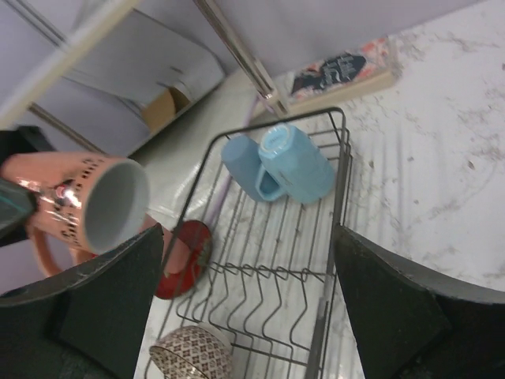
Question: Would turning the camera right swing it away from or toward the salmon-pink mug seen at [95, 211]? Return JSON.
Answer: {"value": "away from"}

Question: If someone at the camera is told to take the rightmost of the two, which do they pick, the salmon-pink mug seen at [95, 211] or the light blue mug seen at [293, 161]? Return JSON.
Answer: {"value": "the light blue mug"}

